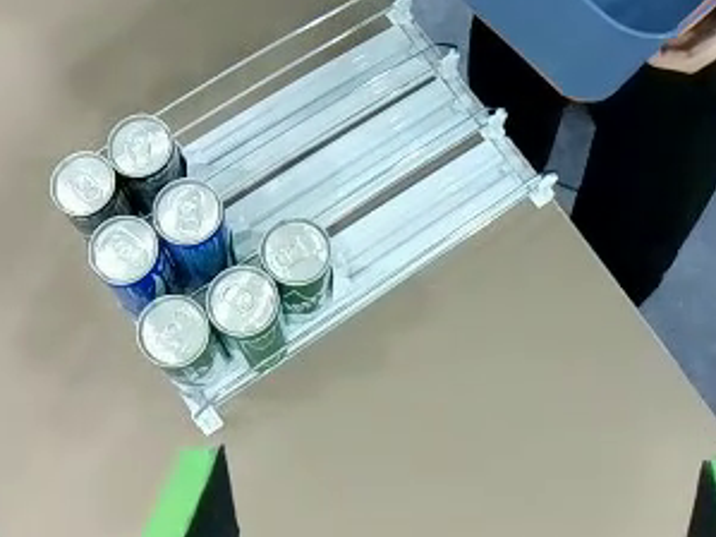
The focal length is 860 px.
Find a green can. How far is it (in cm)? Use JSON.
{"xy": [295, 248], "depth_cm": 61.4}
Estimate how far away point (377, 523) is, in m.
0.692
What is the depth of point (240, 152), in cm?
77.1
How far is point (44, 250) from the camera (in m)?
0.723
